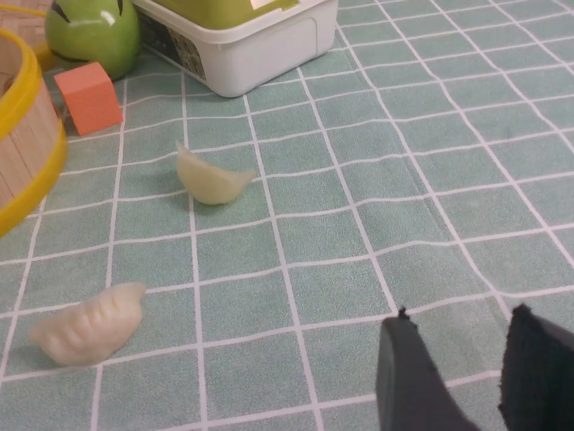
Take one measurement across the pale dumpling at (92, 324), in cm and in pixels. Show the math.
True size ≈ 2.9 cm
Opposite edges: (82, 302), (108, 357)
Size in pixels = √((108 − 82)² + (357 − 302)²) = 61 px
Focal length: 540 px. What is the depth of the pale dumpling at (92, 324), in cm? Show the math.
Depth = focal length × true size ÷ size in pixels = 540 × 2.9 ÷ 61 = 25.7 cm
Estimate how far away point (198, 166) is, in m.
0.32
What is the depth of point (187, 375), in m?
0.25
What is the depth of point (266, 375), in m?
0.24
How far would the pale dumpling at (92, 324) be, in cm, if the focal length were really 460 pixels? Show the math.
Depth = focal length × true size ÷ size in pixels = 460 × 2.9 ÷ 61 = 21.9 cm
